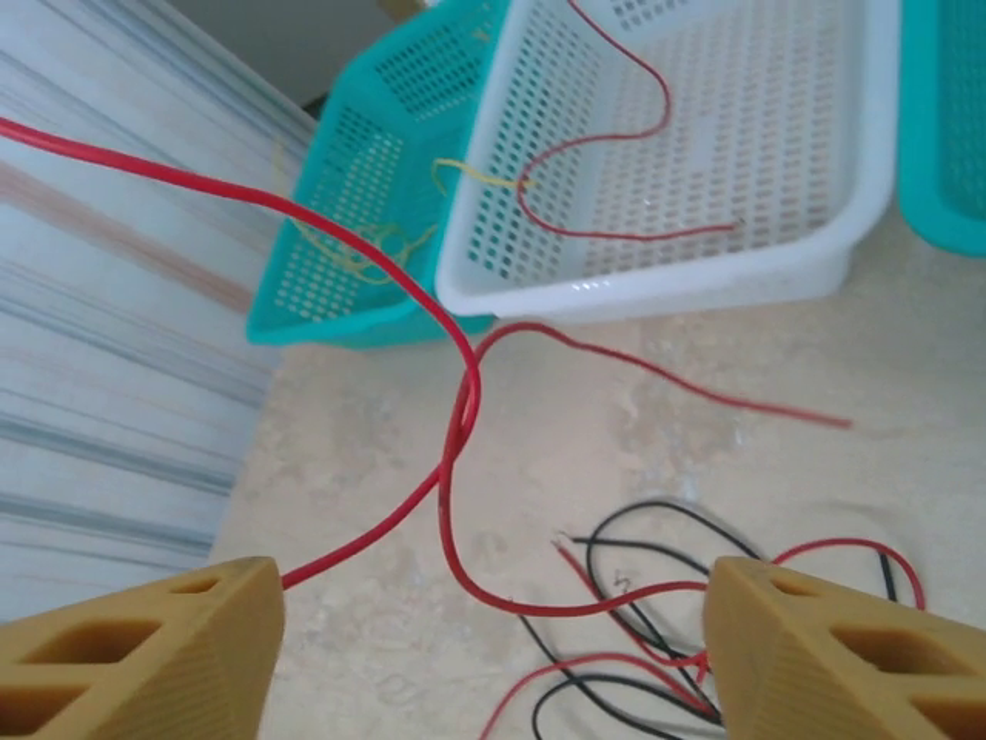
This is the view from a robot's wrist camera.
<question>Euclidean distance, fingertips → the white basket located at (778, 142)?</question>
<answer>0.401 meters</answer>
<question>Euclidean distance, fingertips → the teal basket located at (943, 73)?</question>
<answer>0.290 meters</answer>
